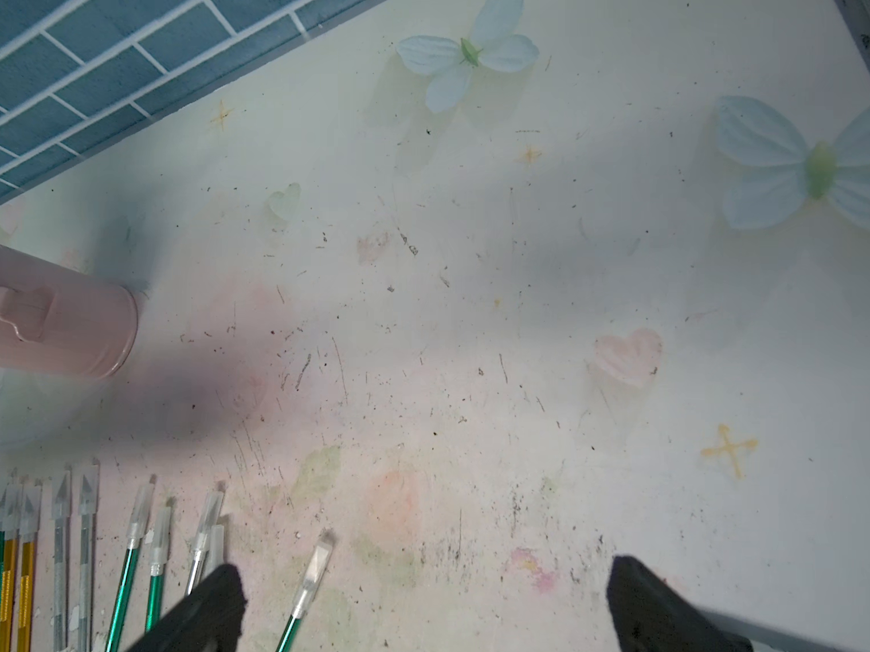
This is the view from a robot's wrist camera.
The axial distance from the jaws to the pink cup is 21.9 cm.
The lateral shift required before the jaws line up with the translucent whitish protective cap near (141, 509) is 23.4 cm to the left.
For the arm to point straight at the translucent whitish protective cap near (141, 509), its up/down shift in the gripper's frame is 16.6 cm down.
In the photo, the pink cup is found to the left of the gripper.
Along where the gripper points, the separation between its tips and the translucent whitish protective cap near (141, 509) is 17.3 cm.
